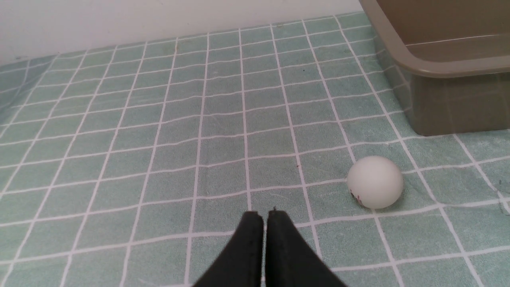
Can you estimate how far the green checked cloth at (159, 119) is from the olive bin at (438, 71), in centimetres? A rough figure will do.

Roughly 28 cm

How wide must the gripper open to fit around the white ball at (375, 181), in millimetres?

Roughly 38 mm

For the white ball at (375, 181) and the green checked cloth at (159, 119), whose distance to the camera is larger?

The green checked cloth

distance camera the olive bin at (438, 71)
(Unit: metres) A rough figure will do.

Roughly 0.25 m

